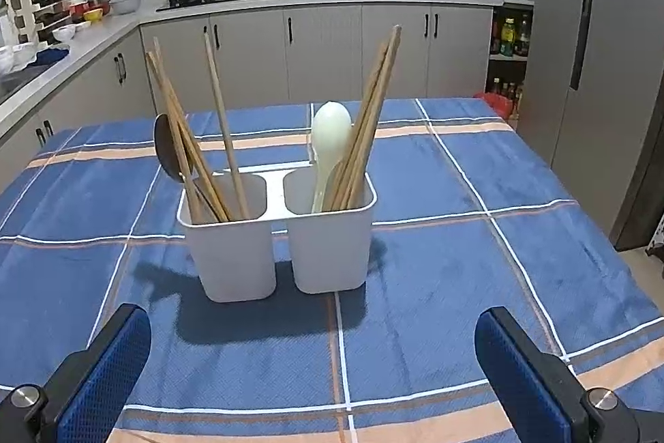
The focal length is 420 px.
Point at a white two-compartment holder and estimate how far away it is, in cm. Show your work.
Location: (328, 243)
Edges: (186, 239), (372, 221)
Apparent span = √((372 − 186)² + (239 − 221)²) = 187 px
Real span ≈ 14.5 cm
Distance = focal length × real span ÷ apparent span = 420 × 14.5 ÷ 187 = 32.6 cm
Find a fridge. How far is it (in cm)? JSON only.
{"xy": [609, 123], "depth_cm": 131.2}
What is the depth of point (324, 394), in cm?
28.5
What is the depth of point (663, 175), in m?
1.212
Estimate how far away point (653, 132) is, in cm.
110.8
